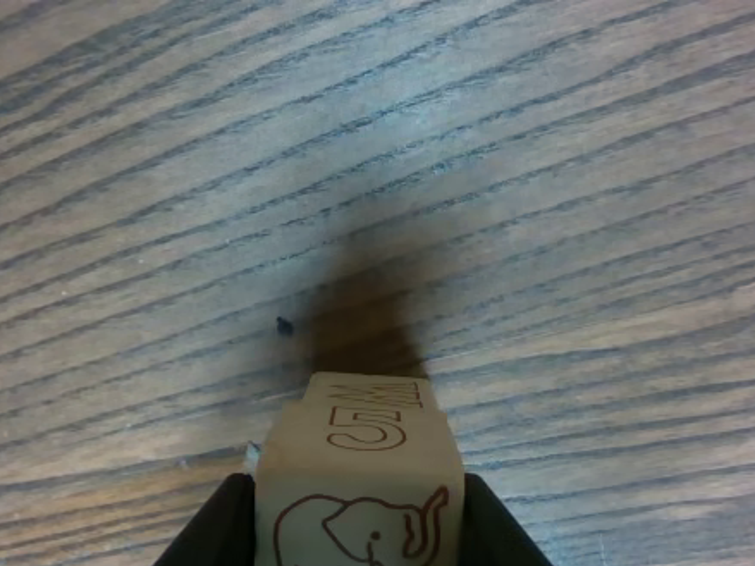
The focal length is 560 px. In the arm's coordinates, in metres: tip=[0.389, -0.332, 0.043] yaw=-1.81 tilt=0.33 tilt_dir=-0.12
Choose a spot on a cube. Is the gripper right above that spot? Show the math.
Cube: at (363, 437)
Where the gripper would land: (333, 508)
Gap right in the picture ~ 0.004 m
Gap up in the picture ~ 0.011 m
Picture right, in the arm's axes = (cos(yaw), sin(yaw)) = (cos(-1.81), sin(-1.81)) = (-0.237, -0.972)
Picture up, in the arm's axes = (-sin(yaw), cos(yaw)) = (0.972, -0.237)
Move = gap right * picture right + gap up * picture up = 0.004 * (-0.237, -0.972) + 0.011 * (0.972, -0.237) = (0.010, -0.006) m
Target = tip + move = (0.389, -0.332) + (0.010, -0.006) = (0.399, -0.338) m
Distance to move = sqrt(0.010**2 + (-0.006)**2) = 0.012 m
Lined up (within 0.02 m)? 0.012 < 0.02, so yes
